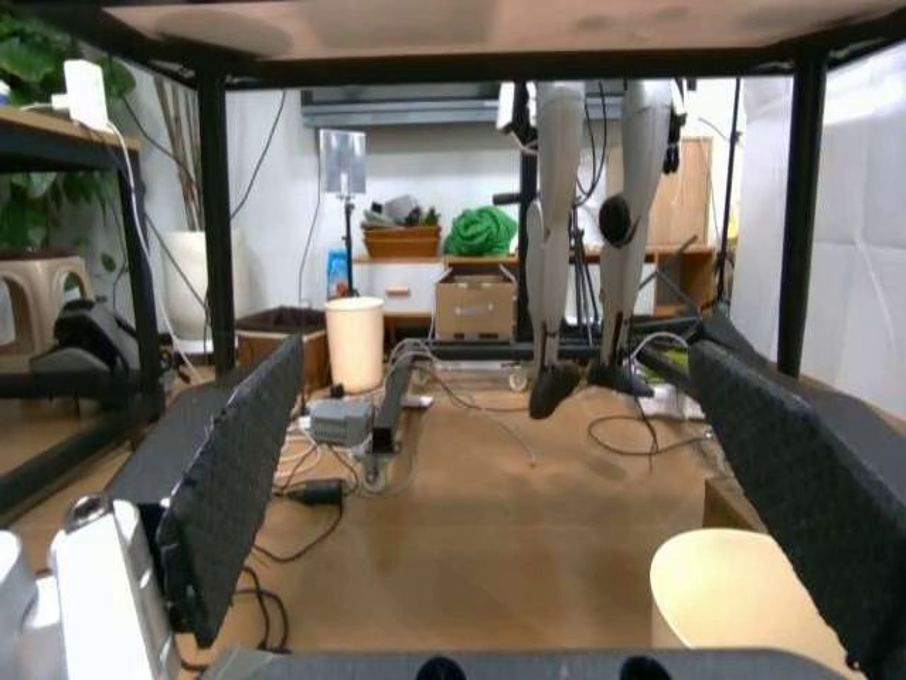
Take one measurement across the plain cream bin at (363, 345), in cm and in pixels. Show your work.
Actual size ≈ 21.4 cm
Opposite edges: (329, 345), (382, 345)
Size in the image = 382 - 329 = 53 px
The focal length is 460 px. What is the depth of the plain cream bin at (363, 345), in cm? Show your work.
Depth = focal length · actual size / size in the image = 460 · 21.4 / 53 = 185.7 cm
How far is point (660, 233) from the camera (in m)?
2.231
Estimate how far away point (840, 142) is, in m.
1.520
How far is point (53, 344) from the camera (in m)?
1.816
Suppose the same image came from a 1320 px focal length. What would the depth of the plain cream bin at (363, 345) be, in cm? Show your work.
Depth = focal length · actual size / size in the image = 1320 · 21.4 / 53 = 533.0 cm
